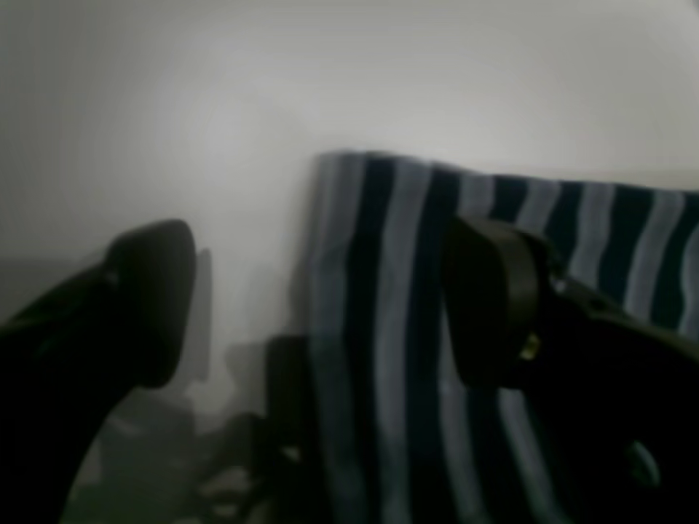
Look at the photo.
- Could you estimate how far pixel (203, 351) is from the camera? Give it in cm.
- 13.9 cm.
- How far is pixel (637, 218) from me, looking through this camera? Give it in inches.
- 6.7 in.
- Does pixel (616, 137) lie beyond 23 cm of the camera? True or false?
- False.
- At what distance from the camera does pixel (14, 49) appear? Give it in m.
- 0.126 m.
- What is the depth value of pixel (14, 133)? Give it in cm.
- 12.6 cm.
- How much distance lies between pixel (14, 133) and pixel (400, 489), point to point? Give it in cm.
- 17.7 cm.
